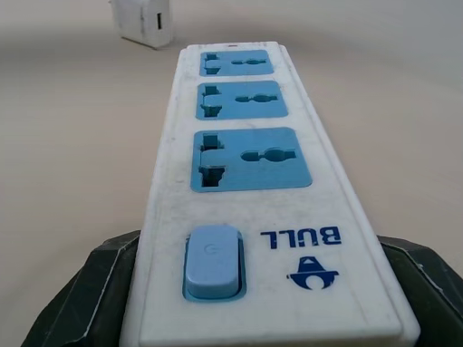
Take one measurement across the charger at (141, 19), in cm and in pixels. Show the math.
True span ≈ 4.5 cm
Edges: (114, 19), (171, 19)
Span in the image = 171 − 114 = 57 px
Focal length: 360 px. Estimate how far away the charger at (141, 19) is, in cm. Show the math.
Distance from the camera = focal length × true span / span in the image = 360 × 4.5 / 57 = 28.4 cm
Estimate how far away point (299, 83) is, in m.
0.146
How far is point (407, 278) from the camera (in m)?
0.070
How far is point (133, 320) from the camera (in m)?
0.062
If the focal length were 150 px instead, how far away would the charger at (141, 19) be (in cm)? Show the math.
Distance from the camera = focal length × true span / span in the image = 150 × 4.5 / 57 = 11.8 cm
